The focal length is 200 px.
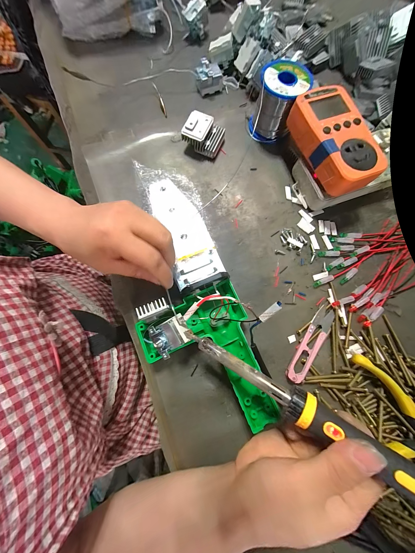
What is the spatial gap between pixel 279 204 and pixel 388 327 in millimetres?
211

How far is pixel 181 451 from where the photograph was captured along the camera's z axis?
0.213m

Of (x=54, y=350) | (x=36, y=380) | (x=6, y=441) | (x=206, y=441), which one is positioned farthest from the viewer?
(x=206, y=441)

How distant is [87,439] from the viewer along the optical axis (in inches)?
6.94

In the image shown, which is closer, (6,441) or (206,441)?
(6,441)

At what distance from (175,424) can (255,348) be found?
4.92 inches

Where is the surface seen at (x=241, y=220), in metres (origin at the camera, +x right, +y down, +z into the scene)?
(0.047, -0.077, 0.270)

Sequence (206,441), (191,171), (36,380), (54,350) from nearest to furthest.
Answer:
(36,380) < (54,350) < (206,441) < (191,171)

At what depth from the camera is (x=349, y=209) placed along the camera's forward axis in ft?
0.913

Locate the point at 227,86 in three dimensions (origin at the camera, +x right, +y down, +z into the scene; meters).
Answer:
(0.033, -0.309, 0.317)

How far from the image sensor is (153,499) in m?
0.188

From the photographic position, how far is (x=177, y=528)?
161mm

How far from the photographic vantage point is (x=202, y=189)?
0.279 meters

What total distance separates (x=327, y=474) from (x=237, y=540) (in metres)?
0.083

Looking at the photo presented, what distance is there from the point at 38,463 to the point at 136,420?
0.681 feet

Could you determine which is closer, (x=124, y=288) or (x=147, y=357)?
(x=147, y=357)

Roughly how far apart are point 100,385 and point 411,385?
0.371 m

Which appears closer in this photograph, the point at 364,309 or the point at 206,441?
the point at 206,441

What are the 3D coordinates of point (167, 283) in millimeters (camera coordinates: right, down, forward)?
(-40, 7, 197)

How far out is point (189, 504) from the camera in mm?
167

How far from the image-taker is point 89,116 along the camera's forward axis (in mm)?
303

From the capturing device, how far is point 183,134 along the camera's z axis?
0.269 m

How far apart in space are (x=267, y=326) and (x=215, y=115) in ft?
1.052
